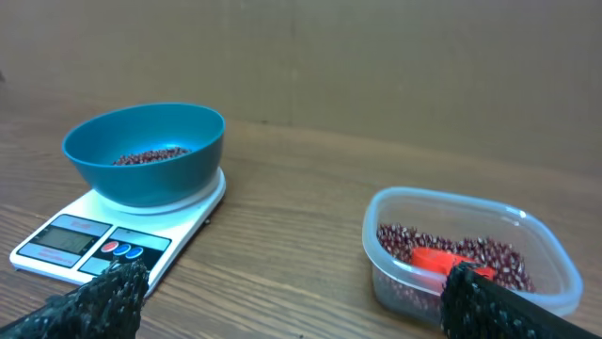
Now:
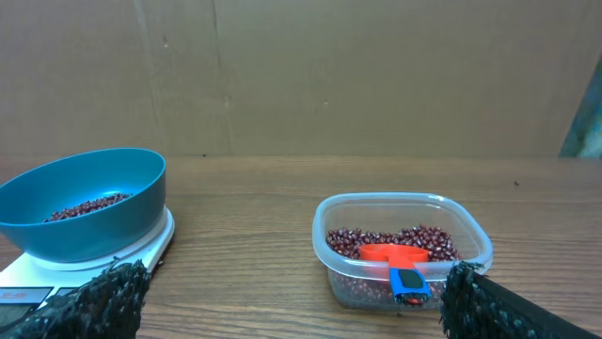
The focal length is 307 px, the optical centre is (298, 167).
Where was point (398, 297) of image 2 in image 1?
hidden
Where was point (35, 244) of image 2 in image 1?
[101, 184]
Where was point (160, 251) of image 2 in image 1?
[208, 211]
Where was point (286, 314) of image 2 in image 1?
[321, 300]
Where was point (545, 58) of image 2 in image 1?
out of view
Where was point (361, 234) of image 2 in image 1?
[416, 234]
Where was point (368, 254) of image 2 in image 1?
[420, 260]
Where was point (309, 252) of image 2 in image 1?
[355, 242]
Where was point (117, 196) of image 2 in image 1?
[177, 150]
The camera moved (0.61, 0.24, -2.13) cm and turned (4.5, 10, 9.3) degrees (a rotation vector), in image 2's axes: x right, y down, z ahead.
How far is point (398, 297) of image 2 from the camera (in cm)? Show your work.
Match in image 1: hidden, so can't triangulate
Depth ≈ 18.4 cm
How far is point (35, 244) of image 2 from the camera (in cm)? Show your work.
Match in image 1: (101, 184)
Lens distortion: small
Without the rotation = (101, 184) rotated by (-4.5, -10, -9.3) degrees = (20, 254)
Parallax in x = 20 − 35 = -15 px
Pixels from centre = 20 − 298 = -278 px
Depth = (focal length × move right − pixels from centre × move ahead) / parallax = (307 × 0.61 − (-278) × (-2.13)) / (-15) = (187.27 − 592.14) / (-15) = -404.87 / (-15) = 27.0 cm
